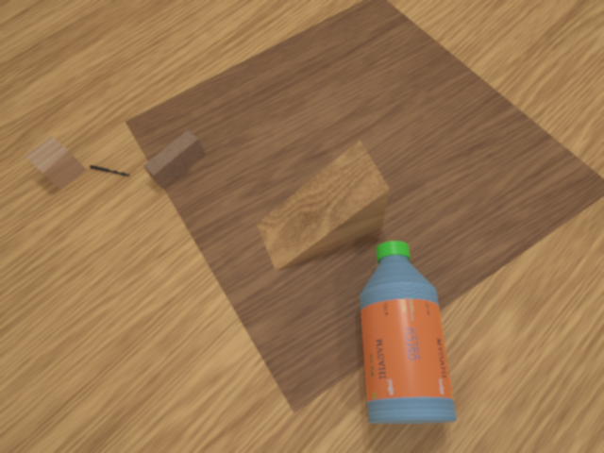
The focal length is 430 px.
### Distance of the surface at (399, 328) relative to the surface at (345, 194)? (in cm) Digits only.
13.6

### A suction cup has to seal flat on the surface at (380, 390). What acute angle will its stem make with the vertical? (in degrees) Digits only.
47

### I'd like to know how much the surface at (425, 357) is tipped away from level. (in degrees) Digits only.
19

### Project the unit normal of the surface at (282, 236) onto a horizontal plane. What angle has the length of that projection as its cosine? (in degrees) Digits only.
57

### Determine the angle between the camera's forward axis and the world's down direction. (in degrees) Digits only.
27

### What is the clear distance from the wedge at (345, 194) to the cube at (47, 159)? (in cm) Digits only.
22.6

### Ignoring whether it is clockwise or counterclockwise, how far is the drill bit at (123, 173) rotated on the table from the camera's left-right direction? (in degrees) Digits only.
17

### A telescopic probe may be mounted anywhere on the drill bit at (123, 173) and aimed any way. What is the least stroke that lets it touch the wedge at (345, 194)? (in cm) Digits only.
17.0

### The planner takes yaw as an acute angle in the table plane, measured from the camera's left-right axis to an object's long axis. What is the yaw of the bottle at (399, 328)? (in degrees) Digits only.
90

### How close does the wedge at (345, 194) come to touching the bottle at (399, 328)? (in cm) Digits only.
3.1

